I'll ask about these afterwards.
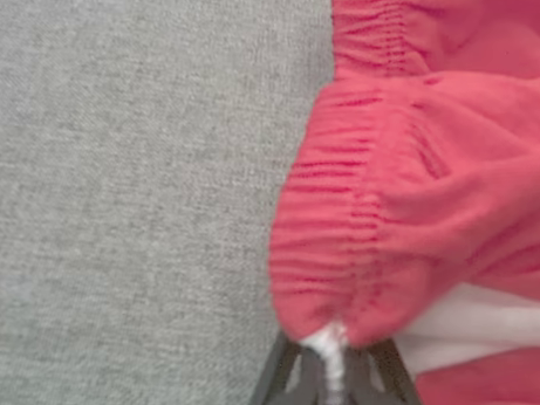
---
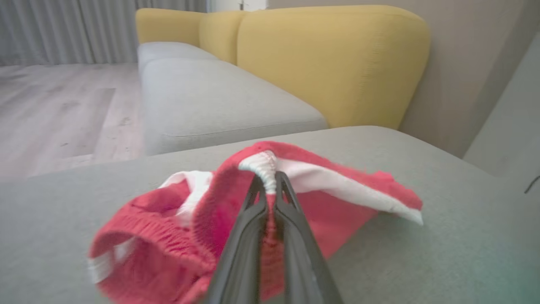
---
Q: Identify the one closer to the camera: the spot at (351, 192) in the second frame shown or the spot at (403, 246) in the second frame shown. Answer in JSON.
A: {"estimate": "spot at (351, 192) in the second frame shown"}
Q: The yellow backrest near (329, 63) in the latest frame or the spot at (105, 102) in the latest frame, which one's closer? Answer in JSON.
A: {"estimate": "yellow backrest near (329, 63) in the latest frame"}
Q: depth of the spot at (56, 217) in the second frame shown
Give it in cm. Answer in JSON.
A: {"estimate_cm": 21}
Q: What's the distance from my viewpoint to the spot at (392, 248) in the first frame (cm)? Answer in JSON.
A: {"estimate_cm": 9}
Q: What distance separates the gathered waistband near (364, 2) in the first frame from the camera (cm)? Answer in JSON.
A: {"estimate_cm": 15}
